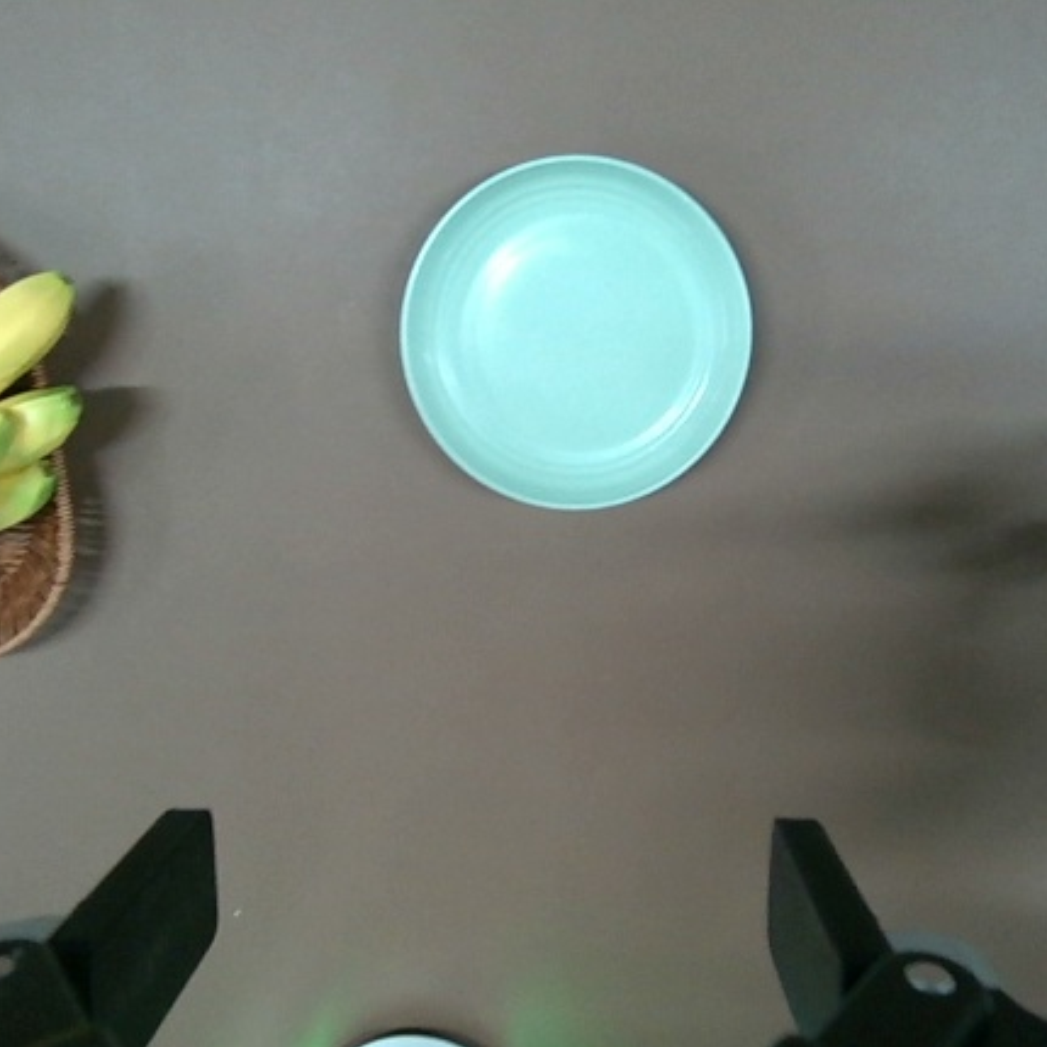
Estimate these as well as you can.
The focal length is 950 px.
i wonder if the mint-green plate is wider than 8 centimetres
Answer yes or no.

Yes.

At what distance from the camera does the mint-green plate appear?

Roughly 55.4 centimetres.

